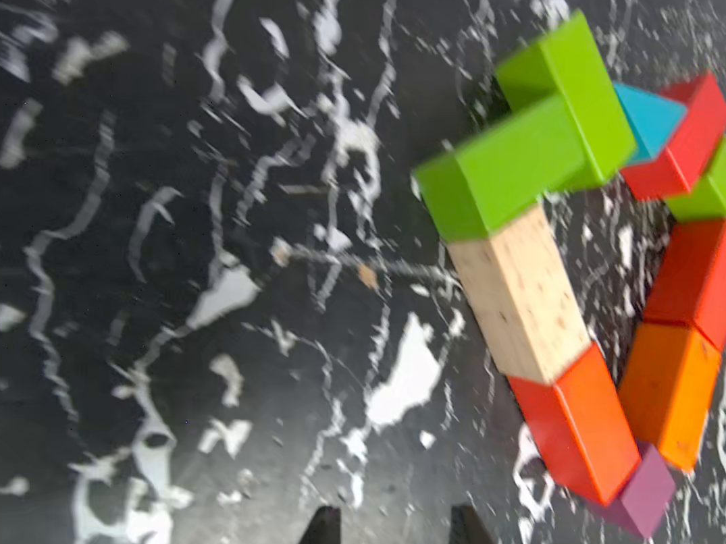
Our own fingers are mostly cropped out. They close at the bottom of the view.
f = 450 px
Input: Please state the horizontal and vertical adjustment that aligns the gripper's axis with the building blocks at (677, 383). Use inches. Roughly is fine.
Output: right: 5 inches, down: 2 inches
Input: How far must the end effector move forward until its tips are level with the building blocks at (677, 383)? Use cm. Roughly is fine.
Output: 10 centimetres
